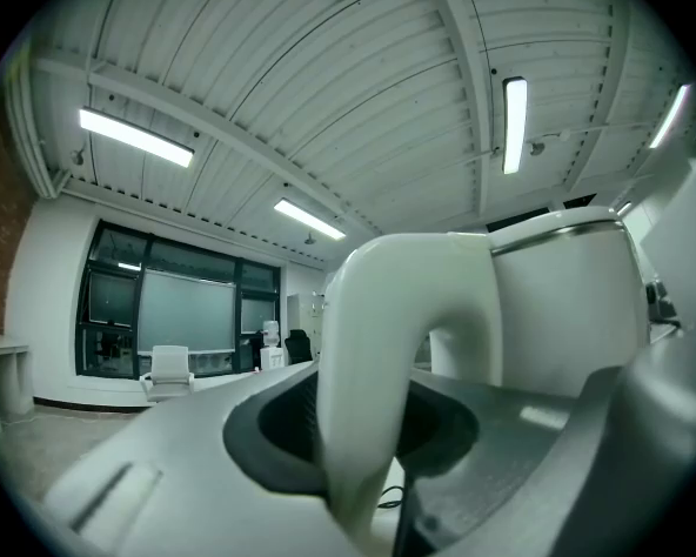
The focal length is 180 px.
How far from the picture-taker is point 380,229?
10.980ft

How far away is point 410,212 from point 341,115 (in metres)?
1.976

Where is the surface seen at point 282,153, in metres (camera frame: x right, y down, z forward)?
(-0.680, -1.305, 1.552)

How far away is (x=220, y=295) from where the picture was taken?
108.59 inches

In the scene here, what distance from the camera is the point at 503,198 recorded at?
2386mm

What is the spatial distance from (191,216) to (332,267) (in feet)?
10.739

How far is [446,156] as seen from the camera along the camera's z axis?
5.576 ft

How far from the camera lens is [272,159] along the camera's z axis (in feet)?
4.743

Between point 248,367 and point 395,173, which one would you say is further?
point 248,367

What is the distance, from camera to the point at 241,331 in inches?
113.89

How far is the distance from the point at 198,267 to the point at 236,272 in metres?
0.728

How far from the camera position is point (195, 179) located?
1.575 meters

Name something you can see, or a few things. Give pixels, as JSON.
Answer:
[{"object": "handle", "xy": [380, 360]}]

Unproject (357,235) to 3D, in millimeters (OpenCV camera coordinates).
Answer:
(202, -863, 3492)

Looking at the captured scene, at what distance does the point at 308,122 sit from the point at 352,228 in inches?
79.95

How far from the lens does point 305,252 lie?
159.39 inches

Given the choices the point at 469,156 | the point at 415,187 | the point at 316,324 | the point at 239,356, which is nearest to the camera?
the point at 469,156

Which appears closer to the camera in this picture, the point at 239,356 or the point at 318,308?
the point at 239,356
